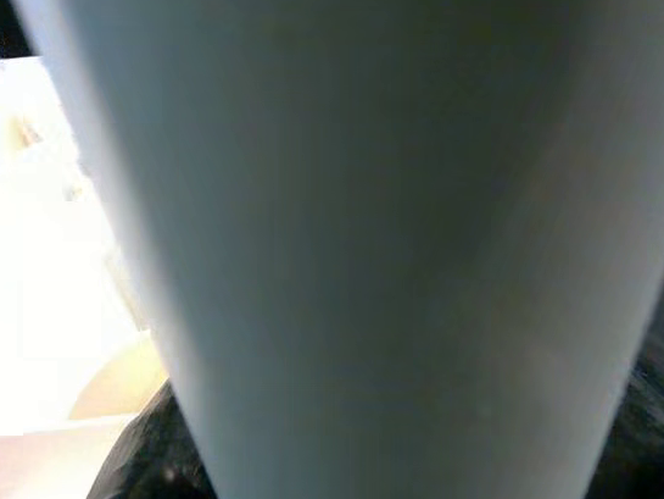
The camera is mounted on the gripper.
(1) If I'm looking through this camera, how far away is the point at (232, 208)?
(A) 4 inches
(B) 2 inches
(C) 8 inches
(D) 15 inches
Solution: B
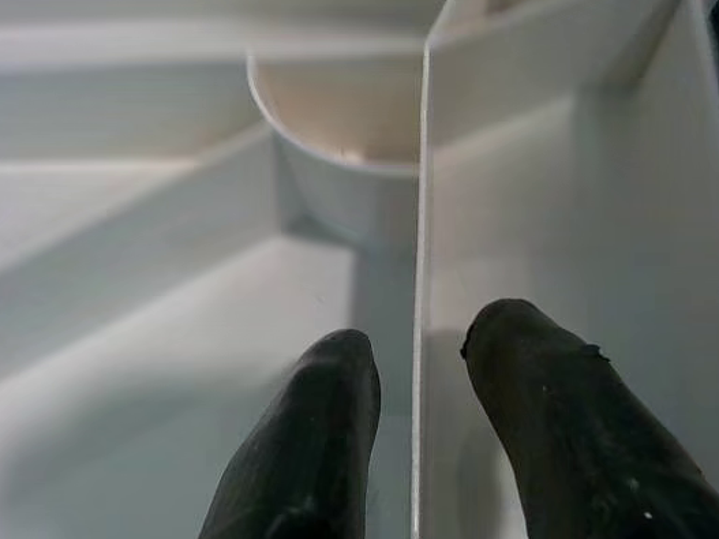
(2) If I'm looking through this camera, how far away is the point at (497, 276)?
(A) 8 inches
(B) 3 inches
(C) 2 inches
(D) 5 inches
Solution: D
